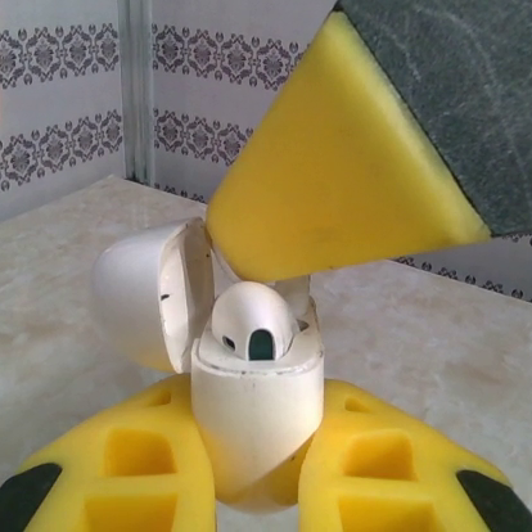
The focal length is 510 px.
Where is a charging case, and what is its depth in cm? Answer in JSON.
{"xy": [251, 418], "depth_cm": 6.7}
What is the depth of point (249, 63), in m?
0.731
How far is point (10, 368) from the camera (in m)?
0.437
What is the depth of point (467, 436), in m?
0.404
